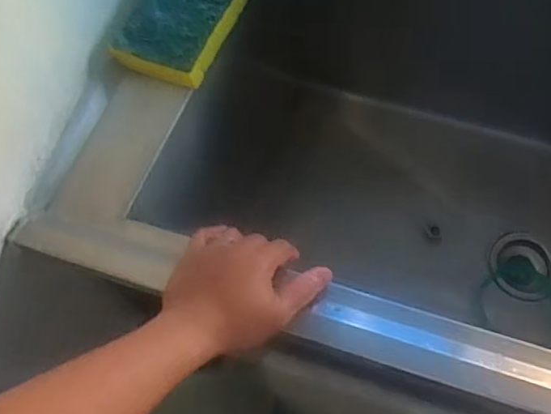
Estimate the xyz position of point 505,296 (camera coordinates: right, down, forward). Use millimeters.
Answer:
(349, 136, 849)

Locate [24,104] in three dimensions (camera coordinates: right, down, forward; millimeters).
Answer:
(-217, -91, 532)

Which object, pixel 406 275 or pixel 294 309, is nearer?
pixel 294 309

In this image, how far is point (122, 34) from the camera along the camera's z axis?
60.1 centimetres

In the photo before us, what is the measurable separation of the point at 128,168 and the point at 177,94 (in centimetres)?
9.0

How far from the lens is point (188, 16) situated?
0.612 meters

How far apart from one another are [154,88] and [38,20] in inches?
4.80

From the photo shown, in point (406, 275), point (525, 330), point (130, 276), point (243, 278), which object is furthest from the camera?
point (406, 275)

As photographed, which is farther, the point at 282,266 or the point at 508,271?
the point at 508,271

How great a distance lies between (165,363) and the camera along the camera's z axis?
419 millimetres

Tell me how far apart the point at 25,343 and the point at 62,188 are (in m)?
0.157

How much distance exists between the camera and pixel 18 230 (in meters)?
0.545

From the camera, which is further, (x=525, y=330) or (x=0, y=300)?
(x=525, y=330)

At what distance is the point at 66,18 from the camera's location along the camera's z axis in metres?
0.550

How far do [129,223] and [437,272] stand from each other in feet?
1.751

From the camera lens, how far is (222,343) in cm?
45.4

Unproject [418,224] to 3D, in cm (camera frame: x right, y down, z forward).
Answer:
(23.3, 2.8, 91.4)

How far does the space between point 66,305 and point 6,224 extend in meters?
0.134

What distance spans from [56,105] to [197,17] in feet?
0.546

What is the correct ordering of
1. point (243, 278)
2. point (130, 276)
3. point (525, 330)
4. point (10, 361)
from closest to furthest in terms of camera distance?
1. point (243, 278)
2. point (130, 276)
3. point (10, 361)
4. point (525, 330)

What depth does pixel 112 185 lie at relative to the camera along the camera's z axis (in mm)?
568

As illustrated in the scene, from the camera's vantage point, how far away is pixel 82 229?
54.1cm

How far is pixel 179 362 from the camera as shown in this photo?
428 millimetres
